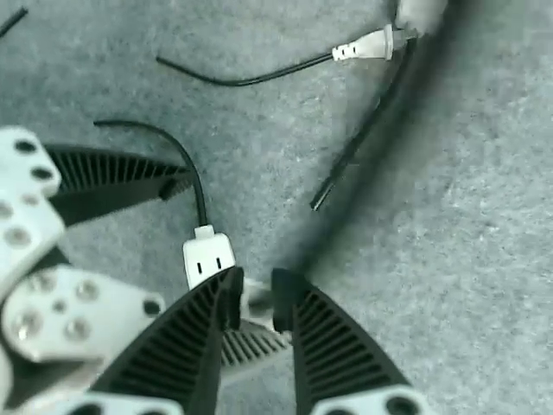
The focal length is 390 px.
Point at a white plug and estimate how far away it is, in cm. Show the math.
Pixel: (208, 254)
Edges: (185, 263), (228, 239)
Size in the image = sqrt((228 - 185)**2 + (263 - 239)**2) = 49 px
Actual size ~ 2.9 cm
Depth = focal length * actual size / size in the image = 390 * 2.9 / 49 = 23.1 cm
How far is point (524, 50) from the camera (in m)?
0.250
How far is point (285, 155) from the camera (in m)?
0.256
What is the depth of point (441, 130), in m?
0.249
